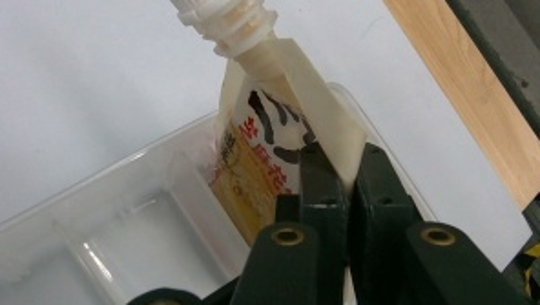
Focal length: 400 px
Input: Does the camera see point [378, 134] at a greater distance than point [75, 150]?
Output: Yes.
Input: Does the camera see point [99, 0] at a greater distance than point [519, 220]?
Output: No.
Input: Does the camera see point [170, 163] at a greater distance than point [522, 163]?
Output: No.
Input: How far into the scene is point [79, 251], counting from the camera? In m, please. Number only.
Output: 0.199
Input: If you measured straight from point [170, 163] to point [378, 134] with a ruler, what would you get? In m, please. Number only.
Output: 0.136
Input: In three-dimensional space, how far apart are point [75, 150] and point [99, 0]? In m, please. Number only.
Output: 0.089
